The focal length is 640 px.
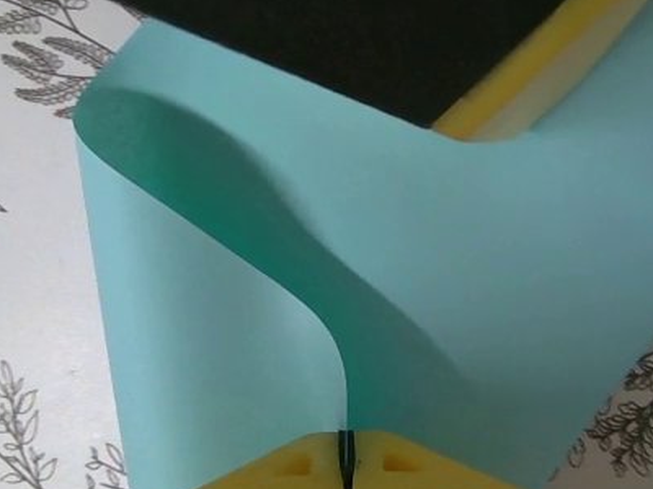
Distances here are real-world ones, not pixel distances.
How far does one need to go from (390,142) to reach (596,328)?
43 millimetres

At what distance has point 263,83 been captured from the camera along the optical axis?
0.349ft

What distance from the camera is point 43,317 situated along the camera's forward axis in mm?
117

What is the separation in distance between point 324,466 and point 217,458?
0.093ft

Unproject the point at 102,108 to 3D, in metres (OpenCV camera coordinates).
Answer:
(-0.039, -0.024, 0.112)

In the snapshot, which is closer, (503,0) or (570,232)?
(503,0)

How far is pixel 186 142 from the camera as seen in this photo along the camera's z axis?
0.358 feet

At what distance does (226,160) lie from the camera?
4.26 inches

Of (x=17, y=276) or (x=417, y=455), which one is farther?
(x=17, y=276)

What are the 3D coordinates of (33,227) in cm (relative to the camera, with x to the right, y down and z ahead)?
(-5.4, -0.3, 11.8)

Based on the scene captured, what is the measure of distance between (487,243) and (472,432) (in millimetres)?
30

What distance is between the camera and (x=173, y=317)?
103mm

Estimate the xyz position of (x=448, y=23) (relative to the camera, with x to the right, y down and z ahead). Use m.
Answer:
(0.011, -0.020, 0.056)

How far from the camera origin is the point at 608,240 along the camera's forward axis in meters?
0.10

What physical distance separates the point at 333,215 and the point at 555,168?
0.117 ft

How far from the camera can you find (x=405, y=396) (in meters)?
0.10

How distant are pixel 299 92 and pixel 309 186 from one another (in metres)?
0.02

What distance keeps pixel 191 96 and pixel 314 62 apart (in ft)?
0.20

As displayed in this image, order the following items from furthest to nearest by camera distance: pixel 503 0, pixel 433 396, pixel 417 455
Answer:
pixel 433 396 > pixel 417 455 > pixel 503 0

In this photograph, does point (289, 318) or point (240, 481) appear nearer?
point (240, 481)

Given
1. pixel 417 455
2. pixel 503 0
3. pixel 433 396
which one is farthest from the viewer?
pixel 433 396

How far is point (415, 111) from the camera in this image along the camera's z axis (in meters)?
0.06

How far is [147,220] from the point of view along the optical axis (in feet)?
0.34
